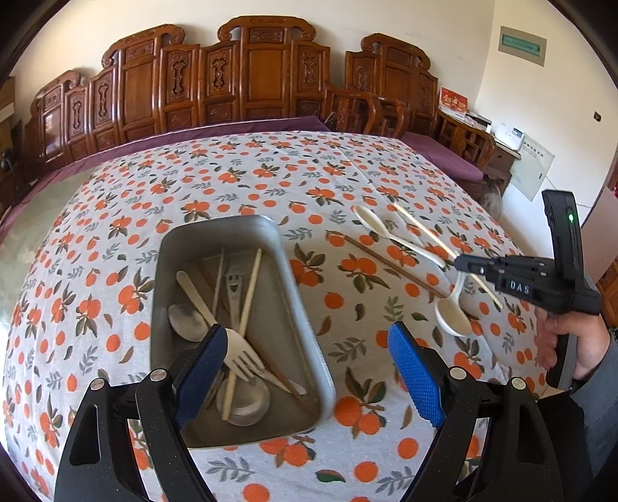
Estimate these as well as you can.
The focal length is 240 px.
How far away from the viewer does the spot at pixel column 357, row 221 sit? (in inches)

13.6 inches

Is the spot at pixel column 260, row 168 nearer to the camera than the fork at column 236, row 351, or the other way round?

the fork at column 236, row 351

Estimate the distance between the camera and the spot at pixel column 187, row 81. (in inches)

32.7 inches

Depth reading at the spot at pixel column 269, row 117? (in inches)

42.5 inches

